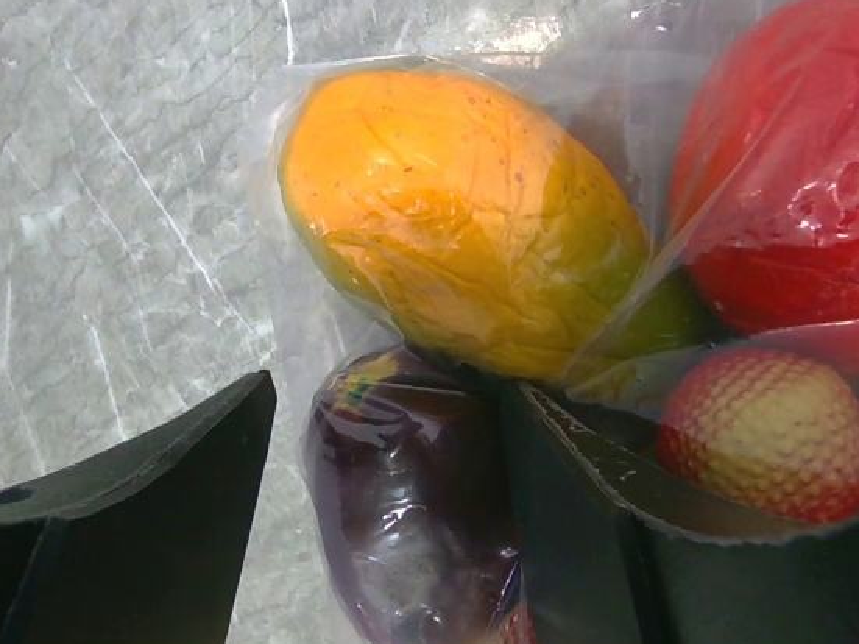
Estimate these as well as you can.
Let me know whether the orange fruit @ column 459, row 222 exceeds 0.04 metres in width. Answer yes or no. yes
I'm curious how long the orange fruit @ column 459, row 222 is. approximately 0.082 metres
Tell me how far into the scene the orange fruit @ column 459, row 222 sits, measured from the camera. approximately 0.123 metres
